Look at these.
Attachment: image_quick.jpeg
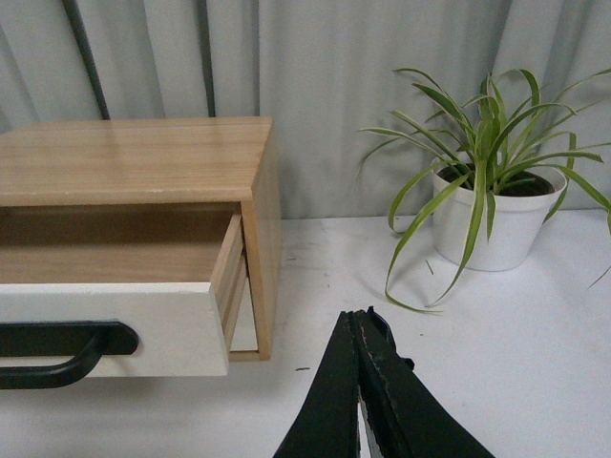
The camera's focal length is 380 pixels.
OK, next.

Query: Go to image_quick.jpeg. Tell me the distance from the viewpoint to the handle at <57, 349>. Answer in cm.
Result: 23.9 centimeters.
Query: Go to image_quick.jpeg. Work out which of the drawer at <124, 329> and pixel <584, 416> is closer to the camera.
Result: The drawer at <124, 329>.
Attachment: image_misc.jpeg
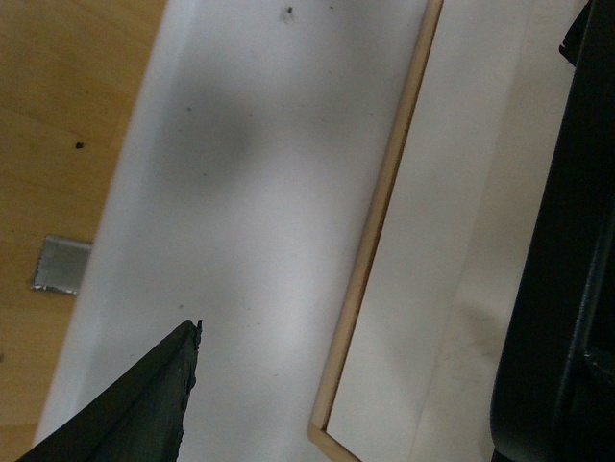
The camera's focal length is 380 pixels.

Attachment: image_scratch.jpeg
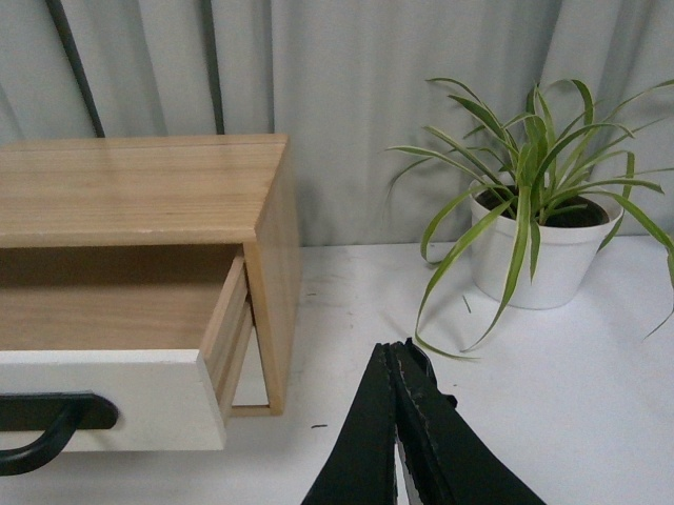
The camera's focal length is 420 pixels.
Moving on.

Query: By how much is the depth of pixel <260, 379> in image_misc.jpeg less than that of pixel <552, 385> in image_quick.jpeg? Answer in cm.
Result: 16.1 centimeters.
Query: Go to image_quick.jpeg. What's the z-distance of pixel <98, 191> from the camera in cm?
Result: 32.1 centimeters.
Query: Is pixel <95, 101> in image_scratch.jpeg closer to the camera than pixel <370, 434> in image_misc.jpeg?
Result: No.
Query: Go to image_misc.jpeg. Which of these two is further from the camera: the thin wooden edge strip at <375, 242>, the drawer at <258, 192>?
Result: The thin wooden edge strip.
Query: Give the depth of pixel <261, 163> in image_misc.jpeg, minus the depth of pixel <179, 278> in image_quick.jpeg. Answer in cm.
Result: -12.5 centimeters.
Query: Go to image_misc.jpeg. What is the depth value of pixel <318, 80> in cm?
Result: 23.9 centimeters.
